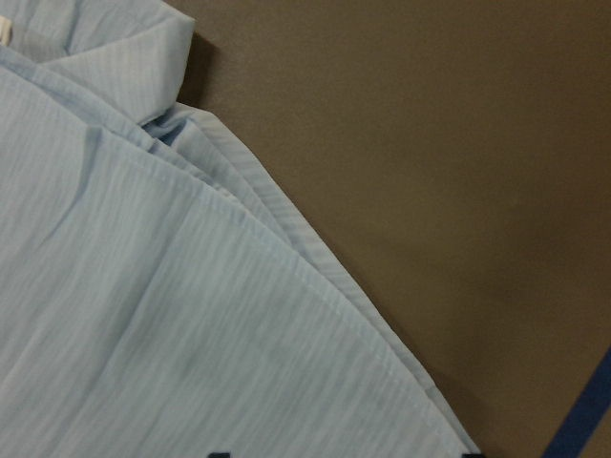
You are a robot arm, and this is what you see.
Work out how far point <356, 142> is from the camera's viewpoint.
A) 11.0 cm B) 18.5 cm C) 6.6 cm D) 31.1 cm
B

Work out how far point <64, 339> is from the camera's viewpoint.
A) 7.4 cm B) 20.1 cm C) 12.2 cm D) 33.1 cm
B

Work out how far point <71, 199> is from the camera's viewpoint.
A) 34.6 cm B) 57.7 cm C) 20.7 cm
C

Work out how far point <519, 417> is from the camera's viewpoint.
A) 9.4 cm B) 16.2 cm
B

